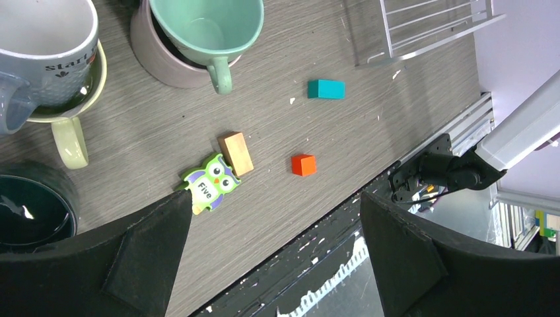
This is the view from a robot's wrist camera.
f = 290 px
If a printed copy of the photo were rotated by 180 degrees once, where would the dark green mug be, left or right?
right

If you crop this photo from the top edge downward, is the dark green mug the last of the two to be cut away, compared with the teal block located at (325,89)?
yes

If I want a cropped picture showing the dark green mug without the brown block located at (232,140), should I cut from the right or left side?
right

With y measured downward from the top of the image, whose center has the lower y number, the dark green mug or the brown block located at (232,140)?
the brown block

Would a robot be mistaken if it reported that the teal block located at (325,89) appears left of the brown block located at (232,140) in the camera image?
yes

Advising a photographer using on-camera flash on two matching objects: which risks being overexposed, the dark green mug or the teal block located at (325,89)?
the dark green mug

